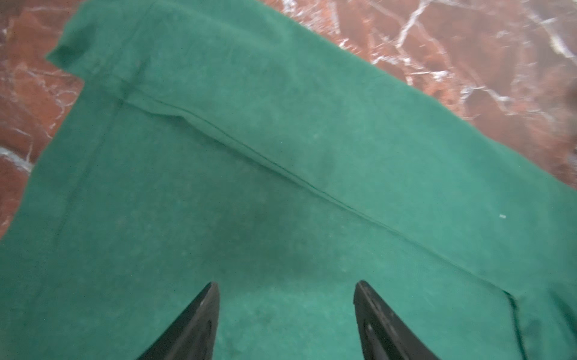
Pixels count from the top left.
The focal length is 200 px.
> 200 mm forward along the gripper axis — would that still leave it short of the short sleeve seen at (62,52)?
nope
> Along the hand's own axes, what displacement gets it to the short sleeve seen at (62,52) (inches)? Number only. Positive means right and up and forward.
(-5.6, 3.8, 3.6)
